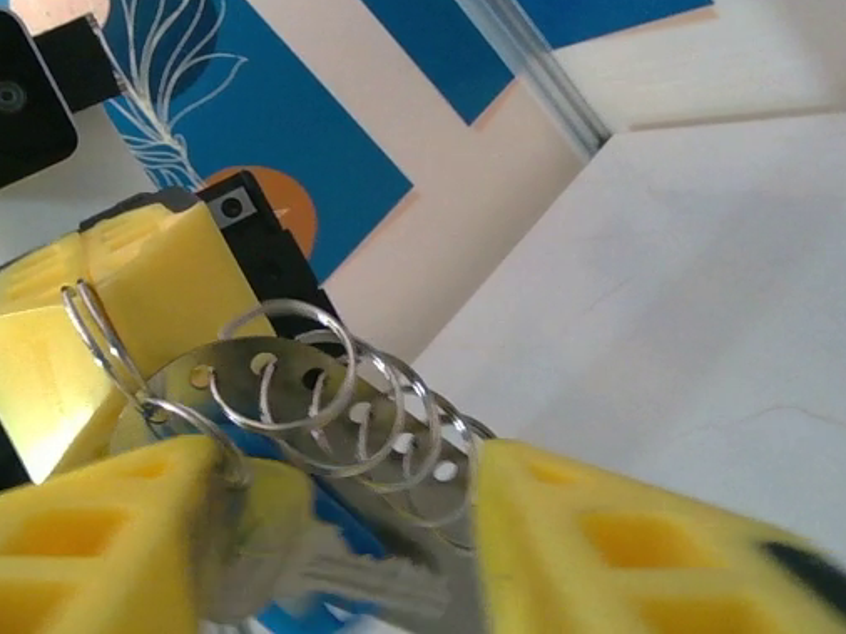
- gripper tip distance to the keys located at (370, 579): 2.3 centimeters
